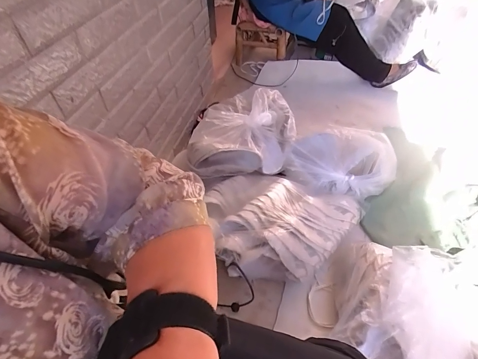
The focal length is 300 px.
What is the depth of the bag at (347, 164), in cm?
94.9
